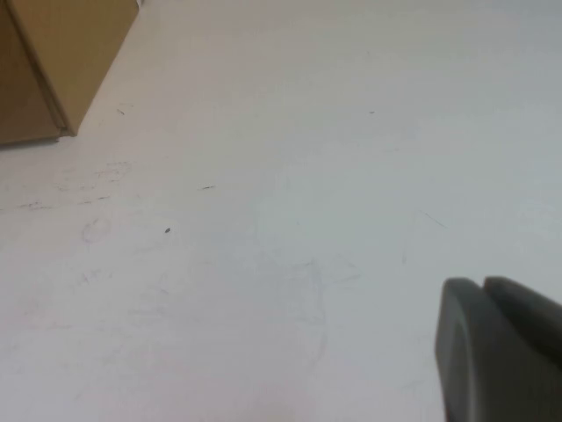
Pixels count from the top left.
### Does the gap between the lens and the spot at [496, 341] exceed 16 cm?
No.

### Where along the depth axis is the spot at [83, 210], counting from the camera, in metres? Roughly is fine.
0.39 m.

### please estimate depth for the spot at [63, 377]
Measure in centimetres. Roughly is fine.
28 cm.

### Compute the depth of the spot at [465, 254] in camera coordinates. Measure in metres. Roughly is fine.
0.31 m.

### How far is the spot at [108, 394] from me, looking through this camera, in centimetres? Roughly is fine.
27 cm.

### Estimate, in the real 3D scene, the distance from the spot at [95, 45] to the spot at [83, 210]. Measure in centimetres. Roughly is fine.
22 cm.

